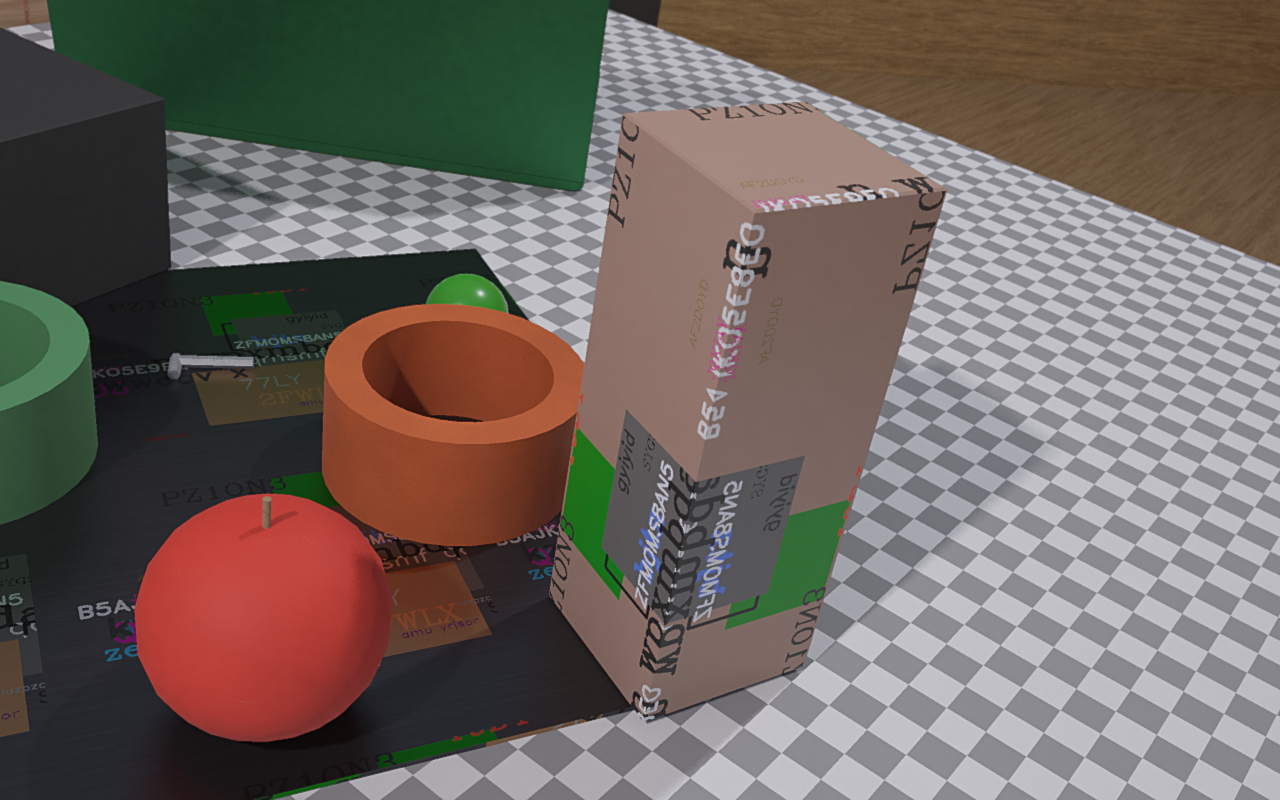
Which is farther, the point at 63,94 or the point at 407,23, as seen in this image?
the point at 407,23

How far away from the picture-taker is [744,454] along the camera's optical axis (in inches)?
15.35

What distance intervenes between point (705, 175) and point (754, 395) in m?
0.07

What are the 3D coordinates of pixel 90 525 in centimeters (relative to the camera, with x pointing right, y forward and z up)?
(-20.2, 47.9, -4.6)

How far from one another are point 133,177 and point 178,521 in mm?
197

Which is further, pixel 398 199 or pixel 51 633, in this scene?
pixel 398 199

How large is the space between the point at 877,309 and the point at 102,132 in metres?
0.37

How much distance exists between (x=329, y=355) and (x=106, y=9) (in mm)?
354

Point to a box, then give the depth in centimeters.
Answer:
[731,390], 37.1 centimeters

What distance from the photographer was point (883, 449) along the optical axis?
61.1 centimetres

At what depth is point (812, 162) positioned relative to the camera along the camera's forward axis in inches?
14.72

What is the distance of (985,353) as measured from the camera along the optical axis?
709 millimetres

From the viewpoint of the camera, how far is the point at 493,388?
22.26 inches

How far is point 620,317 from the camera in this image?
406mm

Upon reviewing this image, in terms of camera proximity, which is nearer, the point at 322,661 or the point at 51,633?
the point at 322,661

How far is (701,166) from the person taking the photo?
1.176 ft

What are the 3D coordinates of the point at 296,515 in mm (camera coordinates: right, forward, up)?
(-104, 394, -35)

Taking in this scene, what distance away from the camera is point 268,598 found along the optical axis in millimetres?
370

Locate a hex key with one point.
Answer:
(206, 363)
